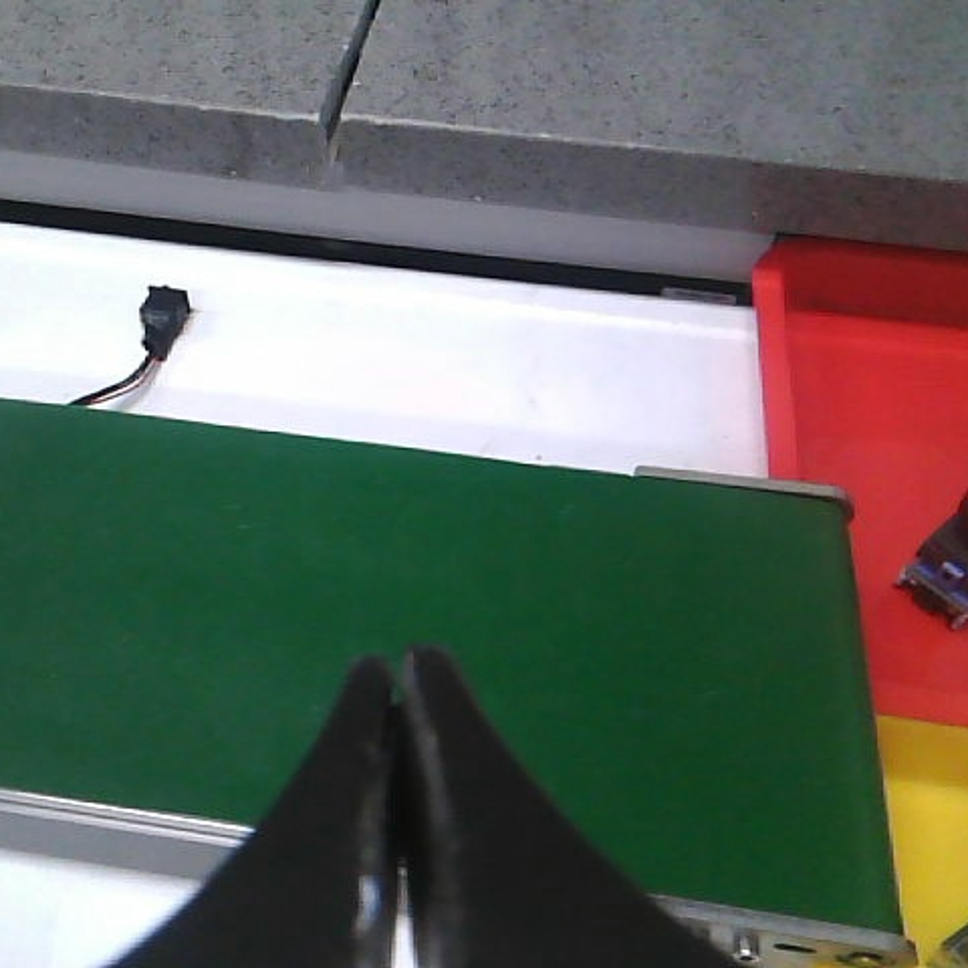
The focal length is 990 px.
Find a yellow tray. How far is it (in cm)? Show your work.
Pixel: (964, 787)
Edge pixels: (960, 729), (960, 924)
Size in the image = 924 - 729 = 195 px
Real size ≈ 6.6 cm
Distance from the camera = focal length * real size / size in the image = 990 * 6.6 / 195 = 33.5 cm
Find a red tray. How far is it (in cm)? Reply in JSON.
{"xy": [902, 353], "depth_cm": 50.0}
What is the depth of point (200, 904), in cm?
6.8
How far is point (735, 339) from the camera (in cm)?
50.7
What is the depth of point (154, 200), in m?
0.541
